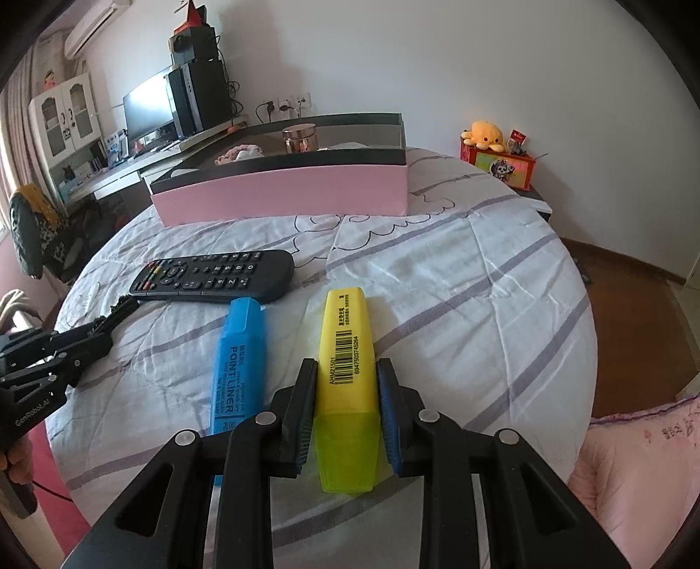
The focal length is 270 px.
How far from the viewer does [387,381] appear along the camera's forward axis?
0.09m

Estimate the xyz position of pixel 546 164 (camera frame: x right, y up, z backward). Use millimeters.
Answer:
(1034, 693, -961)

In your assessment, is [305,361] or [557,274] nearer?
[305,361]

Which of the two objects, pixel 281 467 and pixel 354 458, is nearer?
pixel 281 467

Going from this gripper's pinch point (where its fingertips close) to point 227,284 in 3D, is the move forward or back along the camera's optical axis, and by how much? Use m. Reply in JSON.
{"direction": "forward", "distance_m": 0.026}

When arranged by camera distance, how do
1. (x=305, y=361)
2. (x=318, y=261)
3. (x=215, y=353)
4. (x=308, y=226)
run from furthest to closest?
(x=308, y=226), (x=318, y=261), (x=215, y=353), (x=305, y=361)

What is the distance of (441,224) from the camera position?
19.8 cm

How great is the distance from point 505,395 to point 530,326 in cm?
4.8

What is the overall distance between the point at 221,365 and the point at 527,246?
0.22 meters

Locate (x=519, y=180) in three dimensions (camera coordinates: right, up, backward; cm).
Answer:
(76.3, 52.2, -90.8)

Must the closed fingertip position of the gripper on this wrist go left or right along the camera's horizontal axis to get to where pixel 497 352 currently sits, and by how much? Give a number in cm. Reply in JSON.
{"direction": "right", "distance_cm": 7.4}

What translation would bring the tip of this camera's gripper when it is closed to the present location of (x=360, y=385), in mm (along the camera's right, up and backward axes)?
(5, 6, 35)

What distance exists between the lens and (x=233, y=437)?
0.207 ft

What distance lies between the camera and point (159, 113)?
959 mm

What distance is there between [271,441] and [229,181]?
0.743ft

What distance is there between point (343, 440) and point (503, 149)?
3.937 ft

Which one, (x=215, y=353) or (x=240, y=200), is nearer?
(x=215, y=353)

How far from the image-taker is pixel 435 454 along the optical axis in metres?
0.06

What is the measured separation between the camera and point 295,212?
23.0 centimetres

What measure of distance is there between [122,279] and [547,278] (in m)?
0.36

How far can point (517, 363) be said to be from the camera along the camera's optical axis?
0.361ft

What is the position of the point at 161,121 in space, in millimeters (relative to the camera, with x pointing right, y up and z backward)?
(-1028, 1001, -1000)

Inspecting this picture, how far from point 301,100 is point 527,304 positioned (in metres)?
1.35

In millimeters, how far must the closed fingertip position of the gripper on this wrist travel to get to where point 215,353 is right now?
72

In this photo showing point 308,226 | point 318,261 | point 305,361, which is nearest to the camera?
point 305,361

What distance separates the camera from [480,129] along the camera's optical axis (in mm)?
836

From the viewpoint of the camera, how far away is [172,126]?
42.81 inches
